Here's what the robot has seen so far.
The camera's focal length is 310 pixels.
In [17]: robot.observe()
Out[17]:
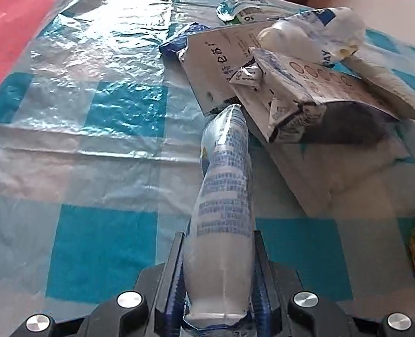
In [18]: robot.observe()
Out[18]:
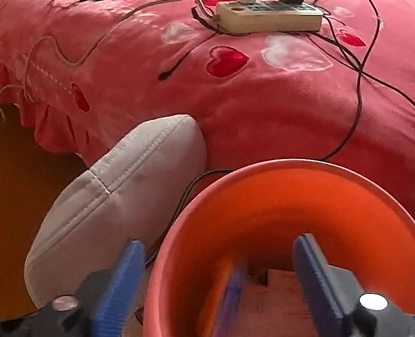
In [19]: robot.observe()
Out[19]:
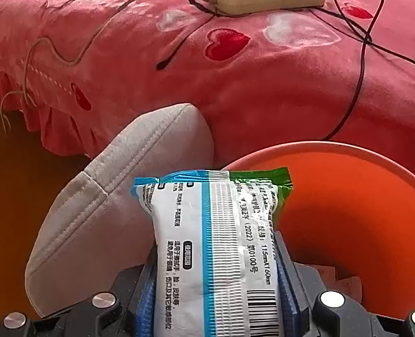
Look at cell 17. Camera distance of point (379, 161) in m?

0.205m

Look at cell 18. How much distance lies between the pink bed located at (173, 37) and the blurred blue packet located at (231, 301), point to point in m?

0.344m

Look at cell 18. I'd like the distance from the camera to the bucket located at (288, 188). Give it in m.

0.243m

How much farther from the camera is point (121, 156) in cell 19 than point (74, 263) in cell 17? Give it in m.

0.112m

